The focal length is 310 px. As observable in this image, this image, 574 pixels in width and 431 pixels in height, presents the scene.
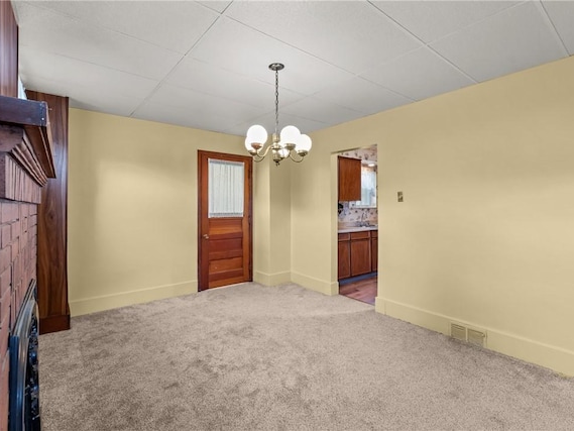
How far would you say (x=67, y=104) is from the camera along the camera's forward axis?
3.34 meters

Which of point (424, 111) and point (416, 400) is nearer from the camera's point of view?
point (416, 400)

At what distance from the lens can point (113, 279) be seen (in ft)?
13.1

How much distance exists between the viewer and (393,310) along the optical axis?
11.8 ft

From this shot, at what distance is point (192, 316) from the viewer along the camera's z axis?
367 cm

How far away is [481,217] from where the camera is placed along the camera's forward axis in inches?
112

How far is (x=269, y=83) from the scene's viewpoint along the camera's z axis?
9.47ft

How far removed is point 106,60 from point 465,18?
264 cm

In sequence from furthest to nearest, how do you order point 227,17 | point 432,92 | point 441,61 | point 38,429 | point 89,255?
point 89,255 → point 432,92 → point 441,61 → point 227,17 → point 38,429

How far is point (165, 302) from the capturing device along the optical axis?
4.21 meters

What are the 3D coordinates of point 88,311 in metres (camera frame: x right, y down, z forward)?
(-2.42, 1.17, 3.82)

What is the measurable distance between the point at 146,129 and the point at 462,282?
426 centimetres

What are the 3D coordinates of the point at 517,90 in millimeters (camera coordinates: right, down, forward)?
(1991, -1082, 2572)

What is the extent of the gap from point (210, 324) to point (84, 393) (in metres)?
1.35

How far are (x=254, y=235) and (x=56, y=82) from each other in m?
3.24

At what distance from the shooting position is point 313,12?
1.85 meters

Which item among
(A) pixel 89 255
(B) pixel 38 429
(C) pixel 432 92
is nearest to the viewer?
(B) pixel 38 429

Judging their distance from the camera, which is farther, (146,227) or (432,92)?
(146,227)

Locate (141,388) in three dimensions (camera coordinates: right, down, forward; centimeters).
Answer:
(-105, 125, 226)

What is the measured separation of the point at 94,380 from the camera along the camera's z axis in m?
2.37

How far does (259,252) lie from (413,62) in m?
3.63

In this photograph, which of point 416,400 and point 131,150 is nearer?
point 416,400

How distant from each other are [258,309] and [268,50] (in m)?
2.92
